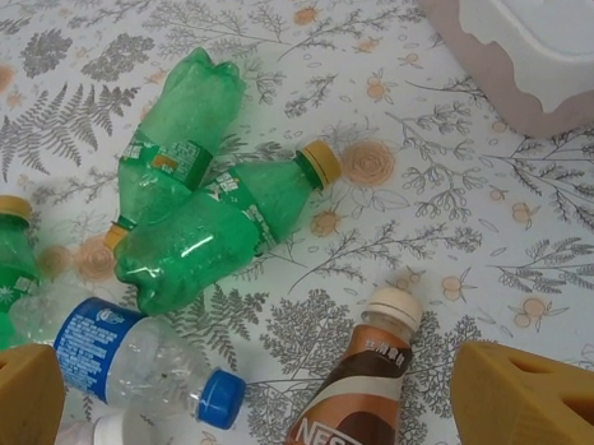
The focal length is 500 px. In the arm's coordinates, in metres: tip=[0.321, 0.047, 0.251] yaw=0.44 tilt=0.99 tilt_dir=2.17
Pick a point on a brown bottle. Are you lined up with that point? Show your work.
Brown bottle: at (342, 441)
Going straight down, the gripper lands at: (345, 427)
Offset right in the image ≈ -0.002 m
Offset up in the image ≈ -0.006 m
Image right, in the arm's axes = (cos(yaw), sin(yaw)) = (cos(0.44), sin(0.44)) = (0.905, 0.426)
Image up, in the arm's axes = (-sin(yaw), cos(yaw)) = (-0.426, 0.905)
Move = offset right × image right + offset up × image up = -0.002 × (0.905, 0.426) + (-0.006) × (-0.426, 0.905) = (0.001, -0.006) m
Goal = tip + move = (0.321, 0.047) + (0.001, -0.006) = (0.322, 0.041) m
Length of the move = √(0.001² + (-0.006)²) = 0.006 m
Lined up (within 0.02 m)? 0.006 < 0.02, so yes
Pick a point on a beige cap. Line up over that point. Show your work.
Beige cap: at (393, 301)
Going straight down, the gripper lands at: (345, 427)
Offset right in the image ≈ 0.032 m
Offset up in the image ≈ 0.068 m
Image right, in the arm's axes = (cos(yaw), sin(yaw)) = (cos(0.44), sin(0.44)) = (0.905, 0.426)
Image up, in the arm's axes = (-sin(yaw), cos(yaw)) = (-0.426, 0.905)
Move = offset right × image right + offset up × image up = 0.032 × (0.905, 0.426) + 0.068 × (-0.426, 0.905) = (0.000, 0.075) m
Goal = tip + move = (0.321, 0.047) + (0.000, 0.075) = (0.321, 0.122) m
Length of the move = √(0.000² + 0.075²) = 0.075 m
Lined up to begin with (within 0.02 m)? 0.075 ≥ 0.02, so no
